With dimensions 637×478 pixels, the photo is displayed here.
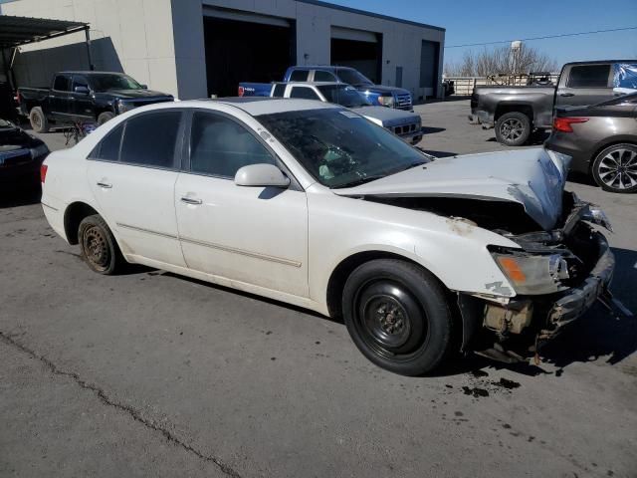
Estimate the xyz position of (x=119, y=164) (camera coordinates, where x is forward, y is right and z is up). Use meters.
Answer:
(4.34, -1.74, 0.65)

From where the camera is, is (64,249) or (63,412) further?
(64,249)

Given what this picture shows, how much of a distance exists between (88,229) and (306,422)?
10.3 feet

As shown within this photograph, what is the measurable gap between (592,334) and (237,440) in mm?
2548

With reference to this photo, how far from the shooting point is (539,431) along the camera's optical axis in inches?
100

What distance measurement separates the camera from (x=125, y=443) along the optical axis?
2.54m

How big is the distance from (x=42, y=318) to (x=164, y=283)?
105cm

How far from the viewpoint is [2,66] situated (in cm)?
2895

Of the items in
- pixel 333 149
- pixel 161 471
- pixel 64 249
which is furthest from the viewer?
pixel 64 249

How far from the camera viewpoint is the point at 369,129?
4.22m

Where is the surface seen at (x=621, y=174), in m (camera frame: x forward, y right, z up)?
(7.45, 4.55, 0.96)

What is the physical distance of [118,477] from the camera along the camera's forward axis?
232 cm

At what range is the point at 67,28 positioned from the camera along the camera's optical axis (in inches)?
869

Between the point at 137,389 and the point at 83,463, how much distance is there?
611mm

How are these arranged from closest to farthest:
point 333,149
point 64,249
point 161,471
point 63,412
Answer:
point 161,471 < point 63,412 < point 333,149 < point 64,249

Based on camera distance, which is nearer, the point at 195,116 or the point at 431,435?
the point at 431,435

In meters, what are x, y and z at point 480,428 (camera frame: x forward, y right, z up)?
(2.59, 0.84, -0.99)

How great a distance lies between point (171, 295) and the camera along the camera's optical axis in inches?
172

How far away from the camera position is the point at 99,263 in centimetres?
479

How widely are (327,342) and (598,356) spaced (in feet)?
5.84

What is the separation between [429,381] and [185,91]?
1995cm

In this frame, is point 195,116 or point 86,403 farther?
point 195,116

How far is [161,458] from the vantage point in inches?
96.0
